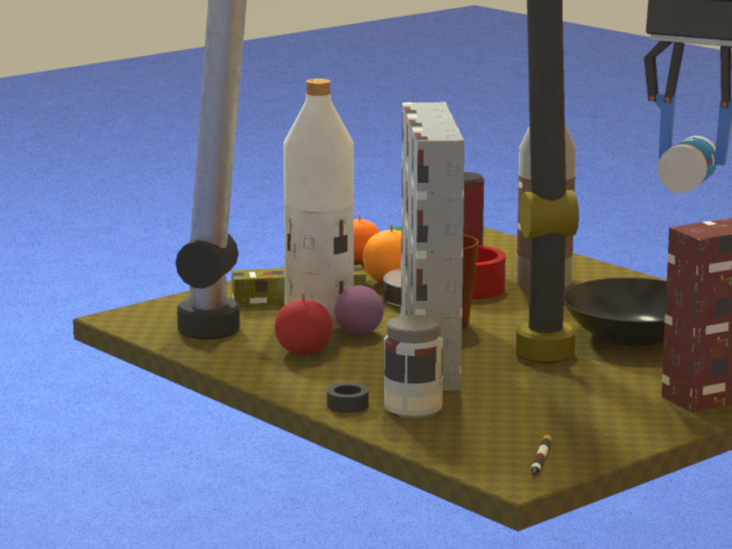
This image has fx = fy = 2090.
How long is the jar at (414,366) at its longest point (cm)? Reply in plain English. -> I'd say 12 centimeters.
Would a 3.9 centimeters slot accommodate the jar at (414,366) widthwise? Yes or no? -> No
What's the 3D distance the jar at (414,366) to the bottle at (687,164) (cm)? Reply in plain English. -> My estimate is 50 centimeters.
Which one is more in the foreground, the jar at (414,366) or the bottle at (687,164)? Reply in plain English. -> That would be the bottle.
